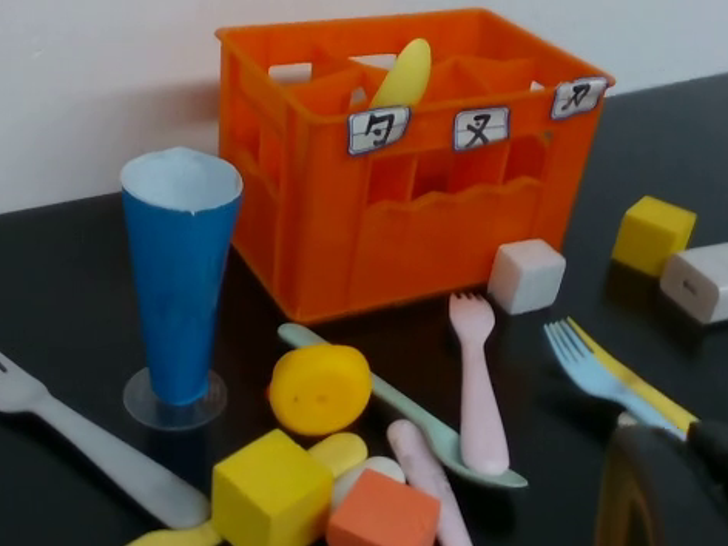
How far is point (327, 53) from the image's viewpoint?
1.942 ft

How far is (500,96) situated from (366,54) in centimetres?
13.1

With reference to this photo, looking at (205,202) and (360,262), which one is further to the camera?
(360,262)

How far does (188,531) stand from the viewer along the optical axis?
0.393 m

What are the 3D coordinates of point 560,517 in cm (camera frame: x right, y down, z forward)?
(9.0, 11.2, 43.6)

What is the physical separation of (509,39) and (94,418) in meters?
0.364

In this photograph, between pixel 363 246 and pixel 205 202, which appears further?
pixel 363 246

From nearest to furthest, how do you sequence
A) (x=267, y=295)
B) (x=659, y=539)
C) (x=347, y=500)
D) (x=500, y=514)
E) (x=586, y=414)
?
(x=659, y=539) → (x=347, y=500) → (x=500, y=514) → (x=586, y=414) → (x=267, y=295)

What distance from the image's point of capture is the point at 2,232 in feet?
1.911

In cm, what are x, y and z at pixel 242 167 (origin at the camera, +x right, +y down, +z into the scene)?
(-7.5, -6.5, 57.1)

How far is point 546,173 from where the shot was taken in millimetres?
567

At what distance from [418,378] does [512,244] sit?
0.119 m

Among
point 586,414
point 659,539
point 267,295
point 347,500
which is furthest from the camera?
point 267,295

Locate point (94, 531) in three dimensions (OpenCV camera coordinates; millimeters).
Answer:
(-114, 110, 395)

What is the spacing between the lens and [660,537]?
3.41 inches

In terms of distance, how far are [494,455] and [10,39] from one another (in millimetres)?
363

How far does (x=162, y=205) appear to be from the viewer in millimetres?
391

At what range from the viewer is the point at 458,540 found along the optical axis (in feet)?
1.348

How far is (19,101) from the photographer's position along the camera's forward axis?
0.564 meters

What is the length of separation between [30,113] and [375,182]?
226 mm

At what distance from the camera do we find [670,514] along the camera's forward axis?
90 mm

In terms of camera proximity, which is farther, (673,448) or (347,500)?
(347,500)

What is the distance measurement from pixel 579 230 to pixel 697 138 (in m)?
0.236
